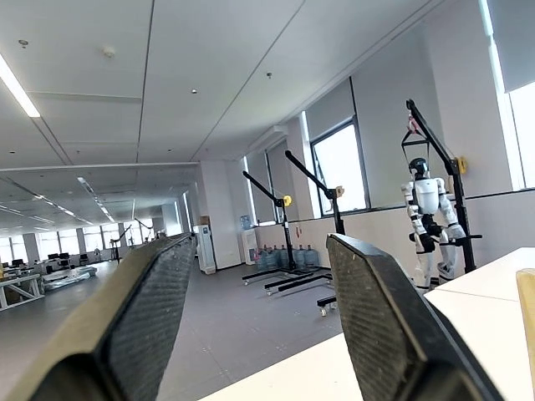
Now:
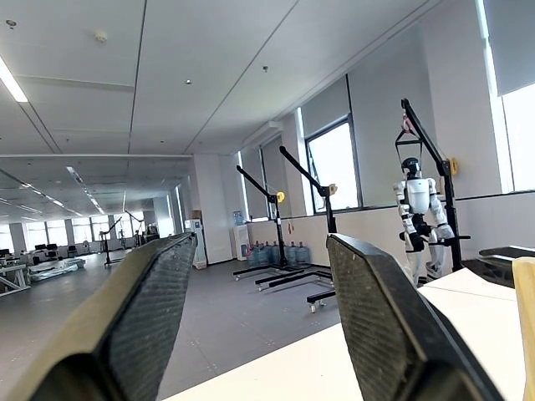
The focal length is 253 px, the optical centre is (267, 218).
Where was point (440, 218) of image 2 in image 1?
[450, 218]
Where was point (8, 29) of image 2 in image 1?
[21, 48]
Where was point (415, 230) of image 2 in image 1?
[425, 231]
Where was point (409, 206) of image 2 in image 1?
[418, 207]
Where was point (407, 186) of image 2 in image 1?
[415, 187]
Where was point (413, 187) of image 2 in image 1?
[421, 187]
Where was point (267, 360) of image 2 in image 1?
[281, 366]
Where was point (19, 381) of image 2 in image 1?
on the gripper
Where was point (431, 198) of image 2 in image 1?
[440, 198]
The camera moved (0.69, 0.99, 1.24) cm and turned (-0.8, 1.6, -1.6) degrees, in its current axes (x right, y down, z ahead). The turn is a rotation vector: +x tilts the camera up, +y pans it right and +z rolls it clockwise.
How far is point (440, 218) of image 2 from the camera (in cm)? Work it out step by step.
Same point in image 1: (450, 218)
Lens distortion: small
Corrected for the turn = (450, 218) rotated by (0.8, -1.6, 1.6) degrees = (439, 219)
Parallax in x = 439 - 440 = -1 px, too small to triangulate
Estimated depth ≈ 190.2 cm
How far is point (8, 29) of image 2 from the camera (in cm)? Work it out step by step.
Same point in image 1: (21, 48)
Lens distortion: too large to triangulate
Estimated depth ≈ 184.0 cm
